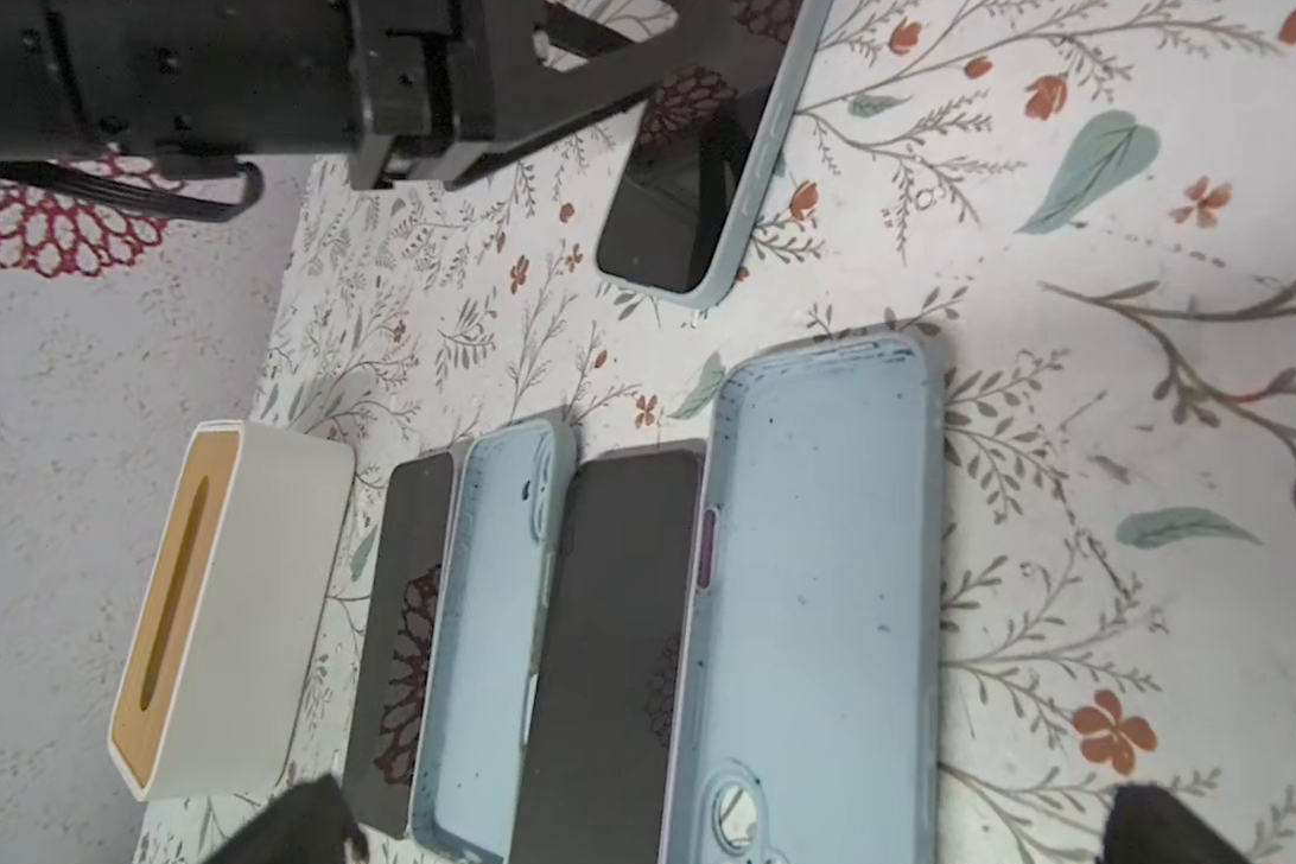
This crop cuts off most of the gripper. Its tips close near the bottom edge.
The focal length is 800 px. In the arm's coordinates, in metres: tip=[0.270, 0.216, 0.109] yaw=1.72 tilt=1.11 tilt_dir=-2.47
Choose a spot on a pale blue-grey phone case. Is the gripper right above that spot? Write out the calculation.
Pale blue-grey phone case: pixel (798, 834)
Spot straight below the gripper: (1082, 811)
Offset right in the image ≈ -0.070 m
Offset up in the image ≈ -0.008 m
Image right, in the arm's axes = (cos(yaw), sin(yaw)) = (cos(1.72), sin(1.72)) = (-0.149, 0.989)
Image up, in the arm's axes = (-sin(yaw), cos(yaw)) = (-0.989, -0.149)
Move = offset right · image right + offset up · image up = -0.070 · (-0.149, 0.989) + (-0.008) · (-0.989, -0.149) = (0.018, -0.068) m
Target = tip + move = (0.270, 0.216) + (0.018, -0.068) = (0.288, 0.148) m
Length of the move = √(0.018² + (-0.068)²) = 0.070 m
Lined up (within 0.02 m)? 0.070 ≥ 0.02, so no
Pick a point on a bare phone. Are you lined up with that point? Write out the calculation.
Bare phone: pixel (592, 786)
Spot straight below the gripper: (1082, 811)
Offset right in the image ≈ -0.147 m
Offset up in the image ≈ 0.002 m
Image right, in the arm's axes = (cos(yaw), sin(yaw)) = (cos(1.72), sin(1.72)) = (-0.149, 0.989)
Image up, in the arm's axes = (-sin(yaw), cos(yaw)) = (-0.989, -0.149)
Move = offset right · image right + offset up · image up = -0.147 · (-0.149, 0.989) + 0.002 · (-0.989, -0.149) = (0.020, -0.146) m
Target = tip + move = (0.270, 0.216) + (0.020, -0.146) = (0.290, 0.070) m
Length of the move = √(0.020² + (-0.146)²) = 0.147 m
Lined up (within 0.02 m)? 0.147 ≥ 0.02, so no
